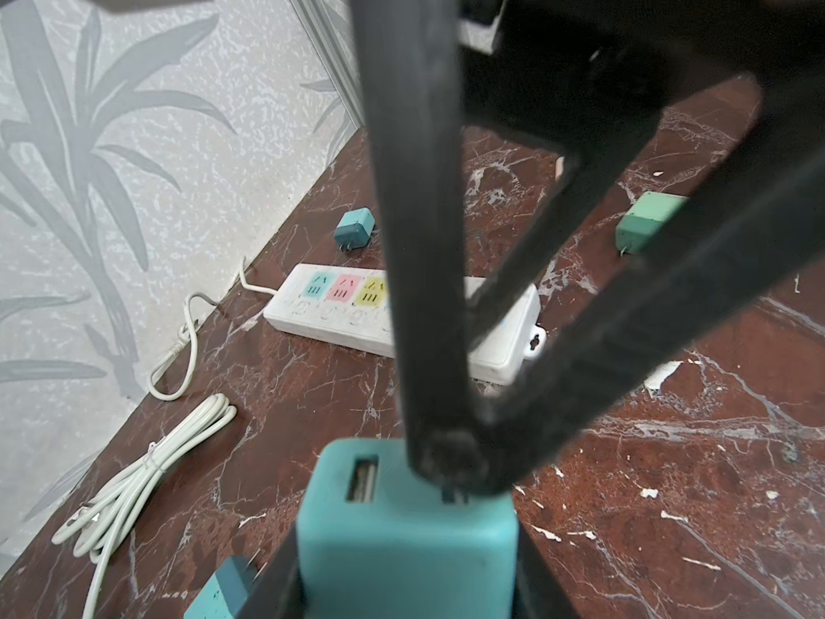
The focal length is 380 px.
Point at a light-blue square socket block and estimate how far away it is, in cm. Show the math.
Pixel: (404, 560)
Endpoints: (297, 547), (516, 547)
Size in pixels = 516 − 297 = 219 px
Real size ≈ 3.9 cm
Distance = focal length × real size ÷ size in pixels = 380 × 3.9 ÷ 219 = 6.8 cm
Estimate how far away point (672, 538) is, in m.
0.203
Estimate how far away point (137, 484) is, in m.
0.363
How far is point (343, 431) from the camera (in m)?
0.332
